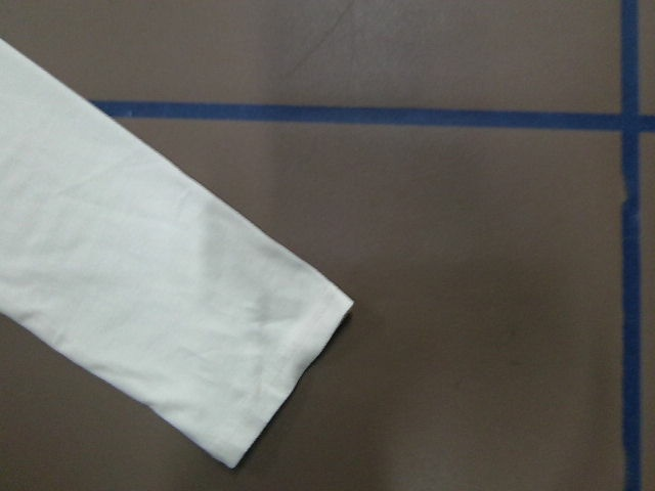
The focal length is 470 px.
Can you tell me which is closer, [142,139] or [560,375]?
[560,375]

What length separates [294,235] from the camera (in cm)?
27.1

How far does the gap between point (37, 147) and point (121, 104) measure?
5.7 cm

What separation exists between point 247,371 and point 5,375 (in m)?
0.142

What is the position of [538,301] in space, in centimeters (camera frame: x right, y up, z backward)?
(11.6, -3.2, -26.2)

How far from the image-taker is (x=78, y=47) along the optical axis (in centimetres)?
28.5

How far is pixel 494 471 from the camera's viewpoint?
0.257 meters

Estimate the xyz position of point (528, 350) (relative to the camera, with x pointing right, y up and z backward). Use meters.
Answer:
(0.110, -0.059, -0.260)

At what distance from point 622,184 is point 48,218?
33.0cm

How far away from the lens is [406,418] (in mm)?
261

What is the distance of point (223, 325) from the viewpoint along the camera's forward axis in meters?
0.269

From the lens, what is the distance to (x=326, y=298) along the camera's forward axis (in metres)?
0.263

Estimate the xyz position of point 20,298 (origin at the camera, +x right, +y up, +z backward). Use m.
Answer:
(-0.181, -0.032, -0.277)

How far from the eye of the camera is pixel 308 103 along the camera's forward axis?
0.276 m

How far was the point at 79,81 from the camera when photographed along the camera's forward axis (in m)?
0.284

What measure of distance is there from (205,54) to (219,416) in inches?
8.26

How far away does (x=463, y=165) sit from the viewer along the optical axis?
269 mm

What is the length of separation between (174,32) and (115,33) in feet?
0.120

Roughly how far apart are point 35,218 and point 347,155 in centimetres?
18.8
